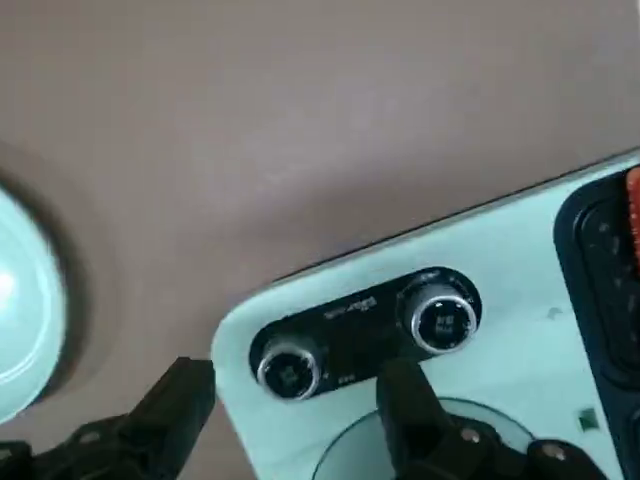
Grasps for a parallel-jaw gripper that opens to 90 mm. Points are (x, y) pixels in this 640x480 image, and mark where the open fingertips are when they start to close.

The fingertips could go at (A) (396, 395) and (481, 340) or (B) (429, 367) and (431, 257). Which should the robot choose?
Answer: B

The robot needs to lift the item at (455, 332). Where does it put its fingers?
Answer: [[391, 341], [478, 283]]

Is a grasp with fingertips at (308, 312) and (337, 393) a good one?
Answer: No

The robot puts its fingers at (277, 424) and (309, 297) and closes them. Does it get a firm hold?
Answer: Yes

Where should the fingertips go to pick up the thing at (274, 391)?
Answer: [[244, 349], [343, 374]]

